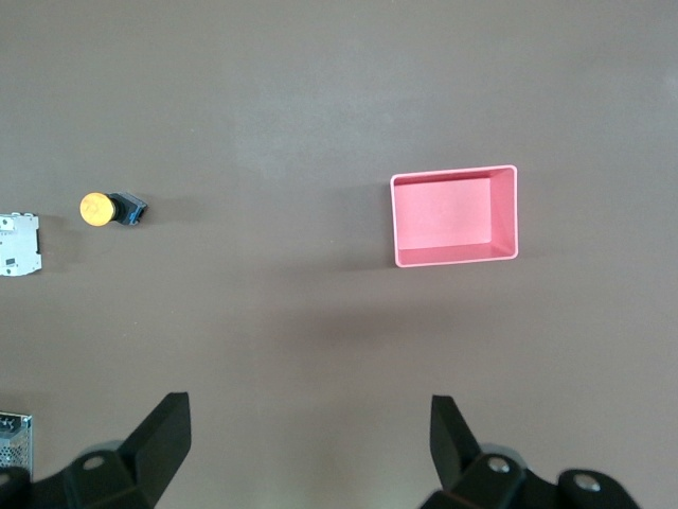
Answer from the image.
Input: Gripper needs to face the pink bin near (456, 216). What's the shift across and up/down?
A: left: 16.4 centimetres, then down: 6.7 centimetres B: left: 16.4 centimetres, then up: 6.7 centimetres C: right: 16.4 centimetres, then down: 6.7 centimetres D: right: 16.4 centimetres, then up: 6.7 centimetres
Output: D
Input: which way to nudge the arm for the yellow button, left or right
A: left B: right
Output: A
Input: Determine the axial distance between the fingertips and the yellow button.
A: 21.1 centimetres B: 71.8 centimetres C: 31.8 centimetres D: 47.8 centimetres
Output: C
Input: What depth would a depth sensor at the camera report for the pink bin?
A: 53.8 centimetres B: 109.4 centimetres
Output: A
